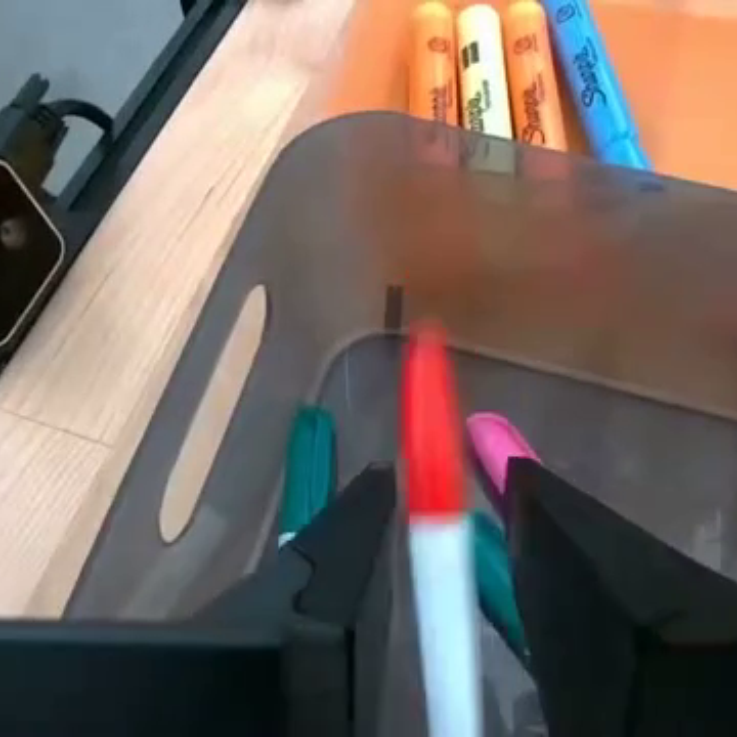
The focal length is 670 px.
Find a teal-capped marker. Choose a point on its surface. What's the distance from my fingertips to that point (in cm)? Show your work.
Where the fingertips would meet: pixel (444, 485), depth ≈ 10.9 cm
Teal-capped marker: pixel (310, 451), depth ≈ 17.5 cm
Ahead = object depth - fingertip depth = 17.5 - 10.9 = 6.6 cm
Right of the fingertips ≈ -2.9 cm
Down from the fingertips ≈ 0.2 cm
Straight-line distance = √(ahead² + right² + down²) = √(6.6² + (-2.9)² + 0.2²) = 7.2 cm
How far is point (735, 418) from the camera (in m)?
0.19
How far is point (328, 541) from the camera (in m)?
0.07
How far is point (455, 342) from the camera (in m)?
0.20
